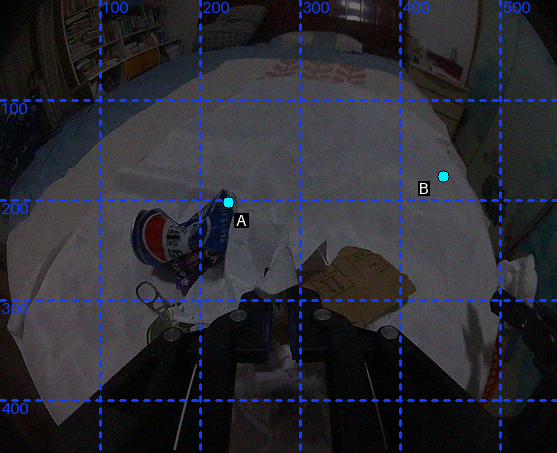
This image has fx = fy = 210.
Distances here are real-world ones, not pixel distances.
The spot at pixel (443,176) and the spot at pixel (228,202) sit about 0.289 metres from each other.
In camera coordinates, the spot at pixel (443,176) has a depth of 0.235 metres.
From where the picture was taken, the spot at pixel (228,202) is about 0.176 metres away.
